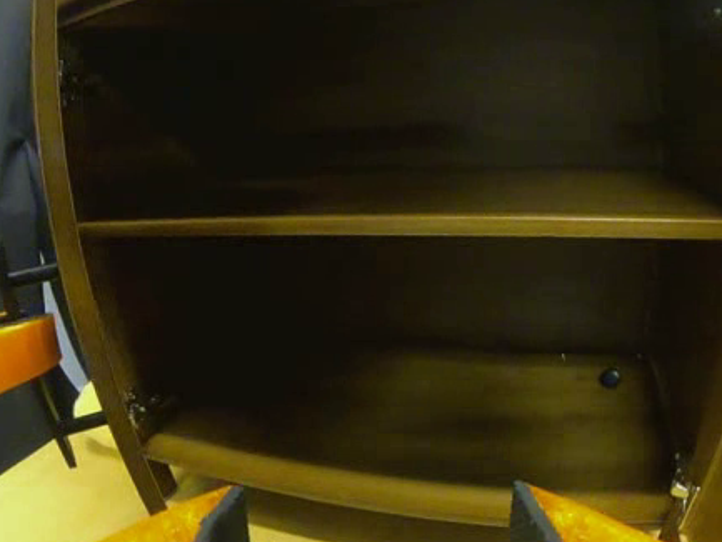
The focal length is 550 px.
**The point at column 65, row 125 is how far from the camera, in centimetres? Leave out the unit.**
40.5

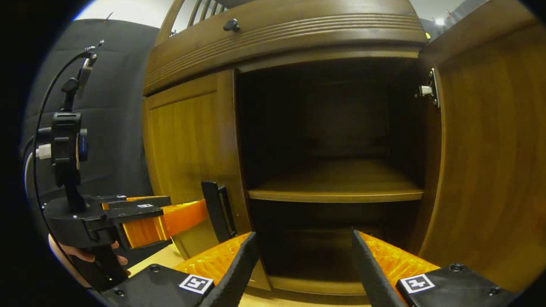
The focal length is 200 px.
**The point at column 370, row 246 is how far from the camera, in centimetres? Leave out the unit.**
10.5

